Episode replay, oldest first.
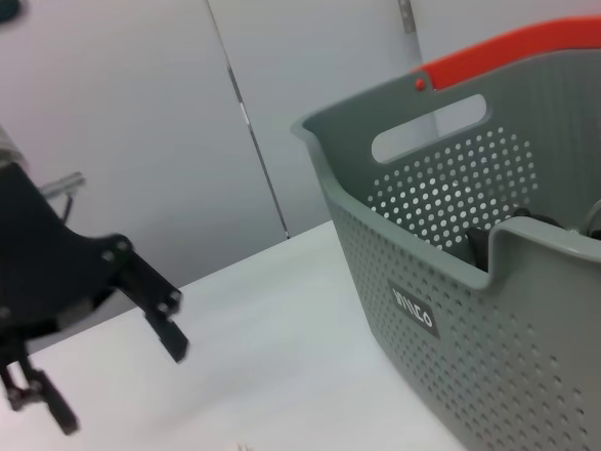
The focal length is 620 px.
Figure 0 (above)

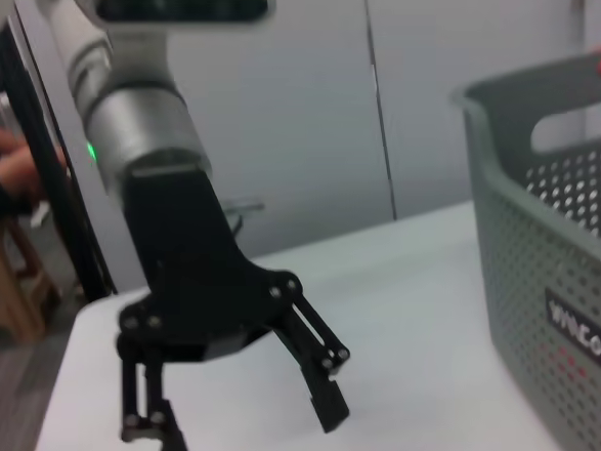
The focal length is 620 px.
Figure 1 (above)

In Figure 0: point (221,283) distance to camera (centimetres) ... 71.9
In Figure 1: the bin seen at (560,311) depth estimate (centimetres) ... 31.7
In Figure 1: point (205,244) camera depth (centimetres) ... 30.8
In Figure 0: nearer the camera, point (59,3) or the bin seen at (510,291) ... bin seen at (510,291)
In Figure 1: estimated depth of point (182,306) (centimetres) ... 28.7
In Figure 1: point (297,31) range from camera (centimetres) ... 71.4
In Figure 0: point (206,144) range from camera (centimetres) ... 79.5
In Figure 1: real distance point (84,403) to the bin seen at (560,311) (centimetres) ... 39.0
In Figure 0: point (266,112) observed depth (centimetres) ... 79.8
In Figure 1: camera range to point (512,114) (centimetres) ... 43.5
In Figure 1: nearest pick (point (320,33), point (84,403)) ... point (84,403)
